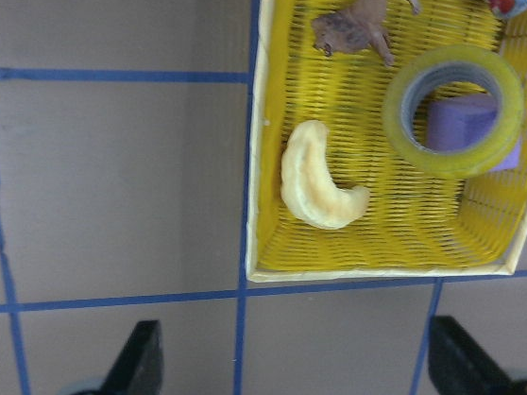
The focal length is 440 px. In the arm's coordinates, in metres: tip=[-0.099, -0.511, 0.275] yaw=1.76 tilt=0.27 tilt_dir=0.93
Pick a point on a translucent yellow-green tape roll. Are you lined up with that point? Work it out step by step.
Translucent yellow-green tape roll: at (443, 65)
Where the gripper would land: (219, 145)
Gap right in the picture ≈ 0.190 m
Gap up in the picture ≈ 0.074 m
Picture right, in the arm's axes = (cos(yaw), sin(yaw)) = (cos(1.76), sin(1.76)) = (-0.188, 0.982)
Picture up, in the arm's axes = (-sin(yaw), cos(yaw)) = (-0.982, -0.188)
Move = gap right × picture right + gap up × picture up = 0.190 × (-0.188, 0.982) + 0.074 × (-0.982, -0.188) = (-0.108, 0.173) m
New position = tip + move = (-0.099, -0.511) + (-0.108, 0.173) = (-0.207, -0.338) m
Length of the move = √((-0.108)² + 0.173²) = 0.204 m
Lined up (within 0.02 m)? 0.204 ≥ 0.02, so no
